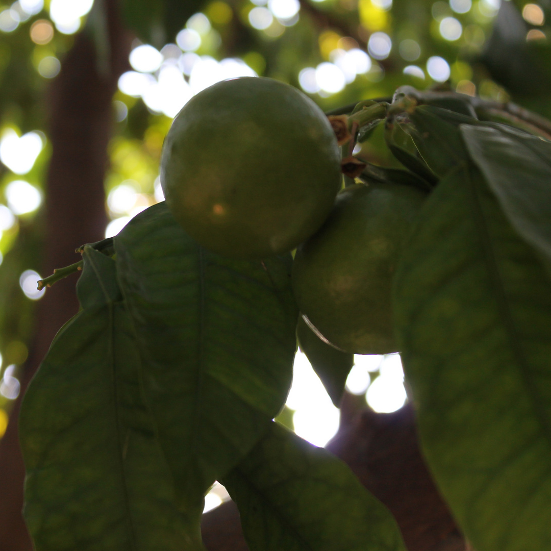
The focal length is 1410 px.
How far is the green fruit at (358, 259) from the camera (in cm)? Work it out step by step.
Endpoints: (362, 184), (362, 354)
Actual size ≈ 4.4 cm
Apparent size = 354 - 184 = 170 px
Distance from the camera = focal length · actual size / apparent size = 1410 · 4.4 / 170 = 36.5 cm
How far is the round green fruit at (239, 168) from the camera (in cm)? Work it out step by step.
Endpoints: (250, 76), (250, 258)
Actual size ≈ 4.5 cm
Apparent size = 258 - 76 = 182 px
Distance from the camera = focal length · actual size / apparent size = 1410 · 4.5 / 182 = 34.9 cm
